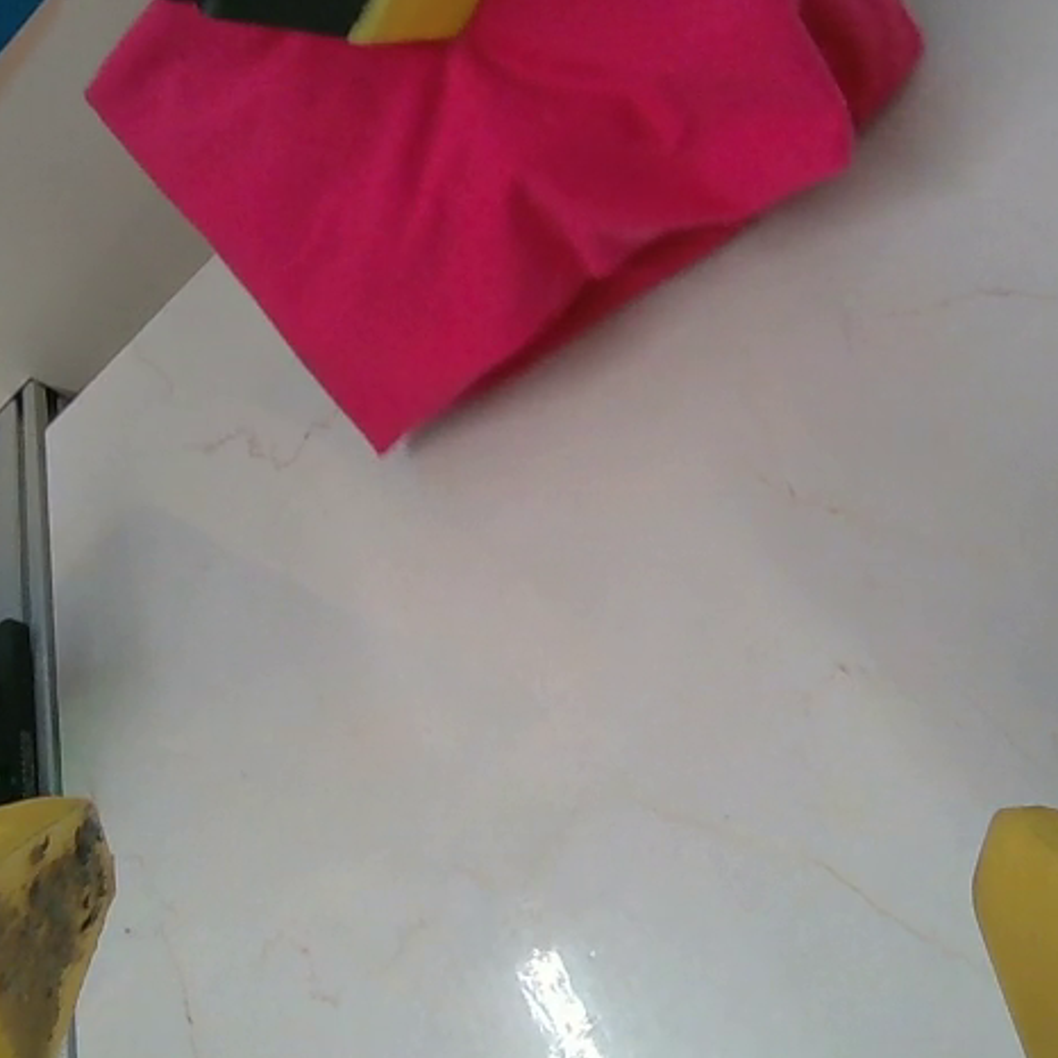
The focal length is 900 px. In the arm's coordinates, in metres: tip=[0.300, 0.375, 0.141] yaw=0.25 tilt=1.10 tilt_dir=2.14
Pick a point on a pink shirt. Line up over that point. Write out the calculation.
Pink shirt: pixel (489, 187)
Where the gripper would land: (855, 953)
Gap right in the image ≈ -0.049 m
Gap up in the image ≈ 0.193 m
Image right, in the arm's axes = (cos(yaw), sin(yaw)) = (cos(0.25), sin(0.25)) = (0.969, 0.247)
Image up, in the arm's axes = (-sin(yaw), cos(yaw)) = (-0.247, 0.969)
Move = gap right × image right + gap up × image up = -0.049 × (0.969, 0.247) + 0.193 × (-0.247, 0.969) = (-0.095, 0.175) m
New position = tip + move = (0.300, 0.375) + (-0.095, 0.175) = (0.205, 0.550) m
Distance to move = √((-0.095)² + 0.175²) = 0.199 m
Lined up before the move (within 0.02 m)? 0.199 ≥ 0.02, so no
